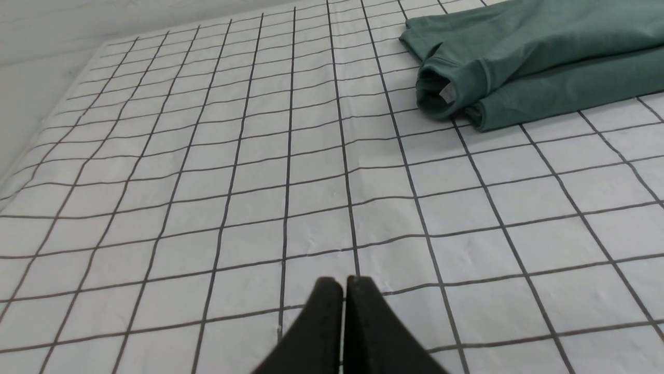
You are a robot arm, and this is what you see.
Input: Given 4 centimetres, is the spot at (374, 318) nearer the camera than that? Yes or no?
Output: No.
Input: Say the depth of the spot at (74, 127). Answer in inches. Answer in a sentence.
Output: The z-distance from the camera to the spot at (74, 127) is 19.8 inches.
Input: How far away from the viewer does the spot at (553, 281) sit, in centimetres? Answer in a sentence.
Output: Looking through the camera, the spot at (553, 281) is about 26.2 centimetres away.
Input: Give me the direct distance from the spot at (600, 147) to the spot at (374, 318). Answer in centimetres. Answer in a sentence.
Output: The distance separating the spot at (600, 147) and the spot at (374, 318) is roughly 31.5 centimetres.
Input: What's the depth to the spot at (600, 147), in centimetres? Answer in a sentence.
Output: The spot at (600, 147) is at a depth of 34.1 centimetres.
